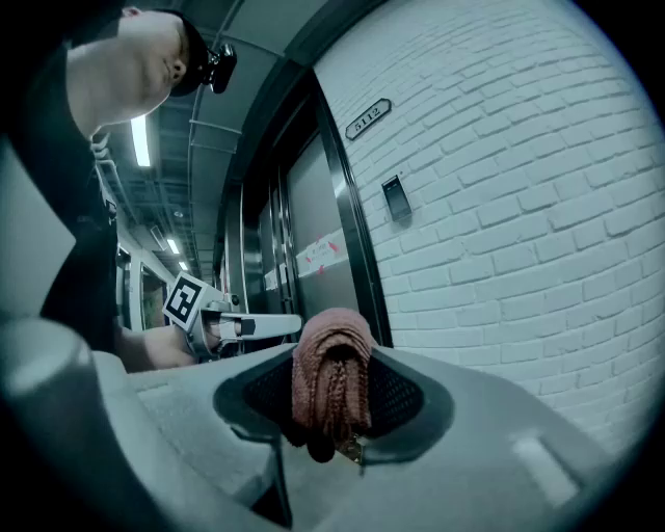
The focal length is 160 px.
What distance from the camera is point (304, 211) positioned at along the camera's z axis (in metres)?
1.29

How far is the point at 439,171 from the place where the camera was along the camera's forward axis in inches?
15.60

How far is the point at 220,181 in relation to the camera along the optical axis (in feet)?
7.00

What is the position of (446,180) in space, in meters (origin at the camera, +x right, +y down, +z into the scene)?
(0.345, -0.258, 0.385)

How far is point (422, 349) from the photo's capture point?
44.6 centimetres

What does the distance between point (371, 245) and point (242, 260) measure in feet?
7.07

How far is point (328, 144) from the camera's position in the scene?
2.330 feet

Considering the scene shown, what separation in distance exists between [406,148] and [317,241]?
0.84m

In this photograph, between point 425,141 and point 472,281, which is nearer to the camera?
point 472,281

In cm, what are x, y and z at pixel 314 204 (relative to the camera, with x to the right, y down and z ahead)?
(-14.8, -47.9, 119.0)

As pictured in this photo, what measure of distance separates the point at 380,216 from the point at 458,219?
0.27m

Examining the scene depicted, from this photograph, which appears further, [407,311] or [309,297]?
[309,297]

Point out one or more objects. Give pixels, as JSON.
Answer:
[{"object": "cloth", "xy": [329, 379]}]

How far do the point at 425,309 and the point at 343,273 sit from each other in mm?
571

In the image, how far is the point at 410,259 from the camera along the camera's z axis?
485 millimetres

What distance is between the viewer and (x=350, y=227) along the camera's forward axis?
62.0cm

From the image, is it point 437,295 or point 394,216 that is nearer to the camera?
point 437,295

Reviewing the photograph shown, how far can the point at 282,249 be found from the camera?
145.9 centimetres
